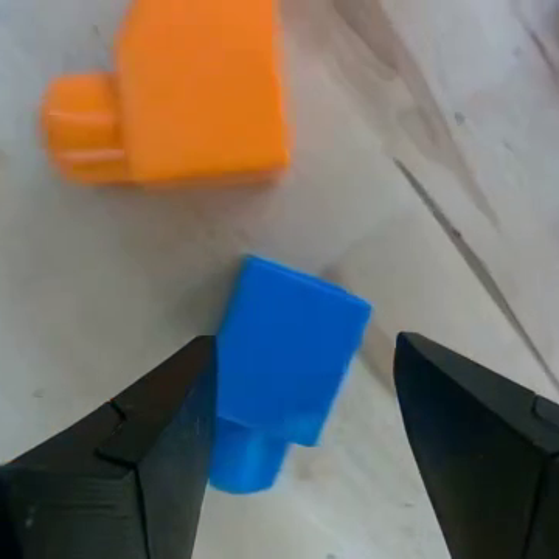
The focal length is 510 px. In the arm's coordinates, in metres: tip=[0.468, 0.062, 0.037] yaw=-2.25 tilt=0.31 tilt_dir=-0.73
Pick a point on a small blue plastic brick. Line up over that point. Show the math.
Small blue plastic brick: pixel (280, 370)
Going straight down, the gripper lands at: (314, 352)
Error right in the image ≈ -0.008 m
Error up in the image ≈ -0.004 m
Image right, in the arm's axes = (cos(yaw), sin(yaw)) = (cos(-2.25), sin(-2.25)) = (-0.628, -0.778)
Image up, in the arm's axes = (-sin(yaw), cos(yaw)) = (0.778, -0.628)
Move = error right · image right + error up · image up = -0.008 · (-0.628, -0.778) + (-0.004) · (0.778, -0.628) = (0.002, 0.009) m
Target = tip + move = (0.468, 0.062) + (0.002, 0.009) = (0.470, 0.071) m
Length of the move = √(0.002² + 0.009²) = 0.009 m
Lined up to begin with (within 0.02 m)? 0.009 < 0.02, so yes
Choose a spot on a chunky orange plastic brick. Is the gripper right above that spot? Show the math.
Chunky orange plastic brick: pixel (188, 93)
Going straight down, the gripper lands at: (314, 352)
Error right in the image ≈ -0.029 m
Error up in the image ≈ 0.059 m
Image right, in the arm's axes = (cos(yaw), sin(yaw)) = (cos(-2.25), sin(-2.25)) = (-0.628, -0.778)
Image up, in the arm's axes = (-sin(yaw), cos(yaw)) = (0.778, -0.628)
Move = error right · image right + error up · image up = -0.029 · (-0.628, -0.778) + 0.059 · (0.778, -0.628) = (0.064, -0.014) m
Target = tip + move = (0.468, 0.062) + (0.064, -0.014) = (0.532, 0.048) m
Length of the move = √(0.064² + (-0.014)²) = 0.066 m
Lined up (within 0.02 m)? 0.066 ≥ 0.02, so no
